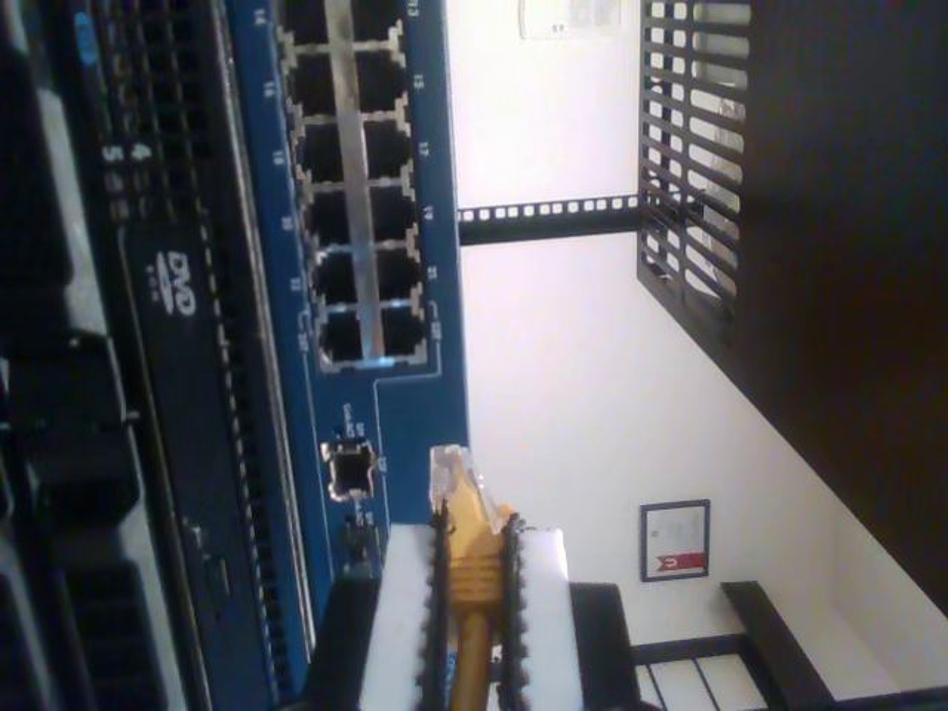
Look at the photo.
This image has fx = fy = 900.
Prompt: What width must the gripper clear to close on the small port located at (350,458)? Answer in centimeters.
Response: 1.1cm.

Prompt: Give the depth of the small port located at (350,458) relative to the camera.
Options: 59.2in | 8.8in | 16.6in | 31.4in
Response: 8.8in

